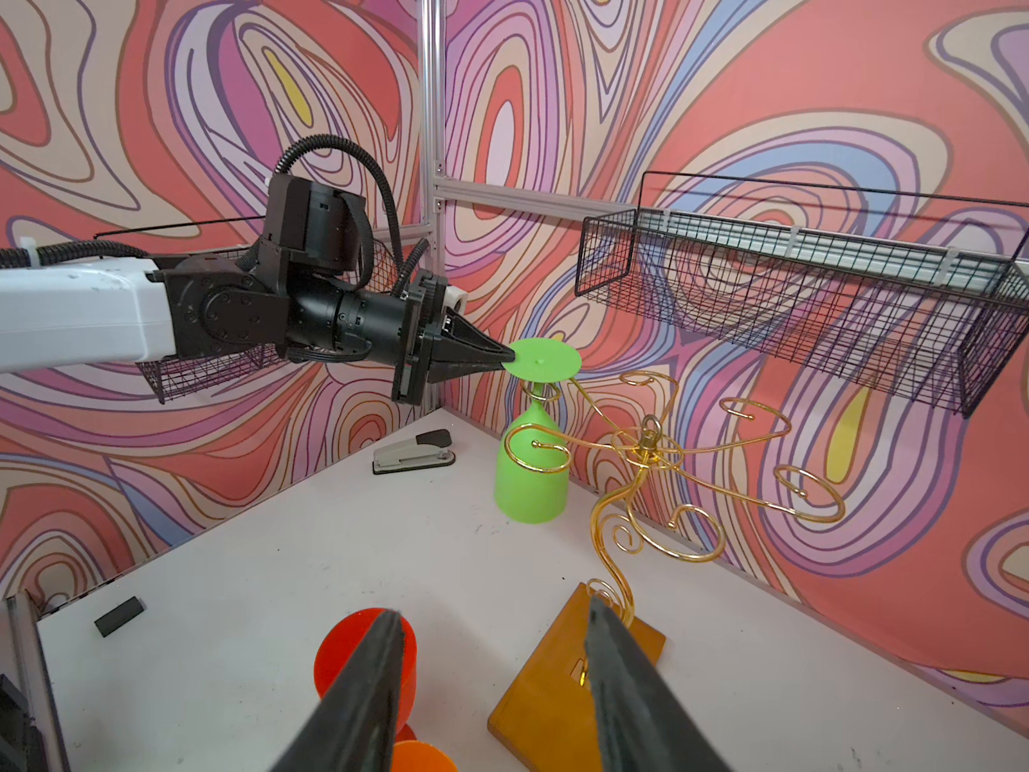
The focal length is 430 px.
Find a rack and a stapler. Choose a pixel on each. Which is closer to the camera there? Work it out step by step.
Rack: at (913, 320), depth ≈ 47.8 cm
Stapler: at (424, 451), depth ≈ 82.5 cm
Depths: 47.8 < 82.5
Answer: rack
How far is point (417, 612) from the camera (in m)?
0.58
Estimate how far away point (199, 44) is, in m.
0.54
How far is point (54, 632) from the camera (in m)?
0.53
